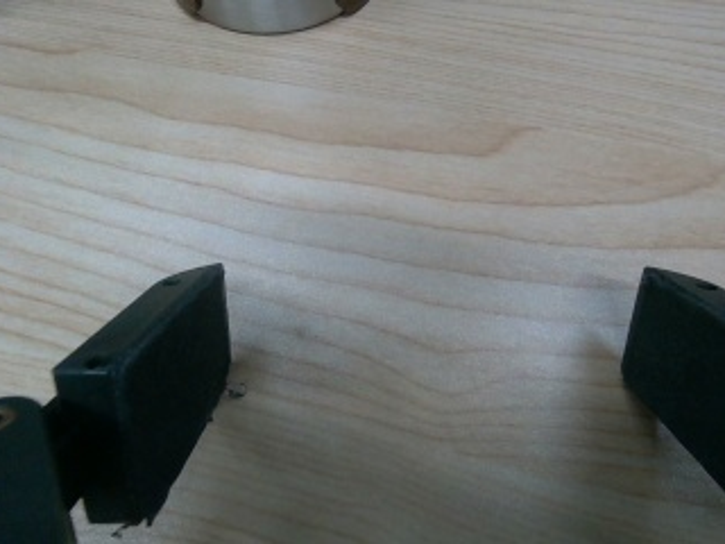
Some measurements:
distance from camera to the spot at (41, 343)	4.2 in.
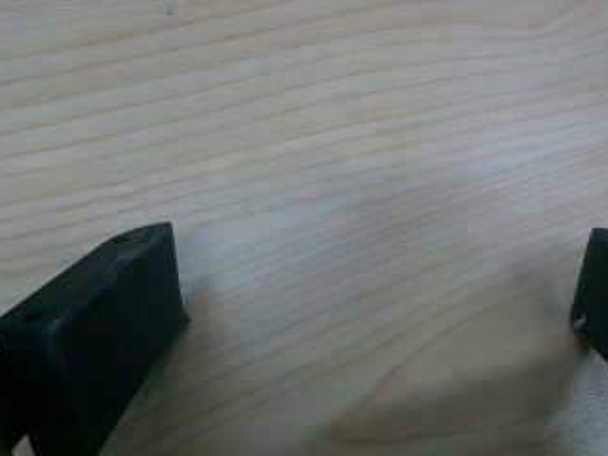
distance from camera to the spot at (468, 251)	4.0 in.
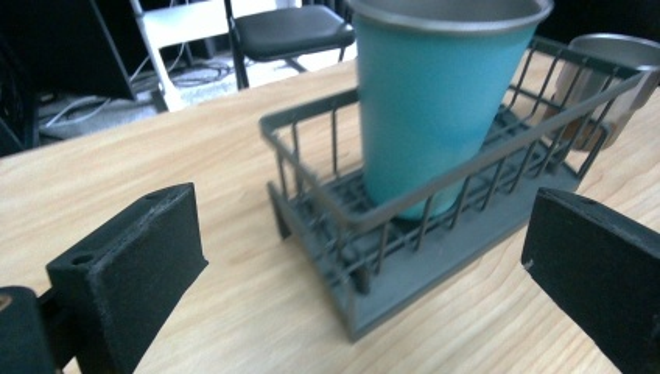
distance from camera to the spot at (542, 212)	3.1 in.
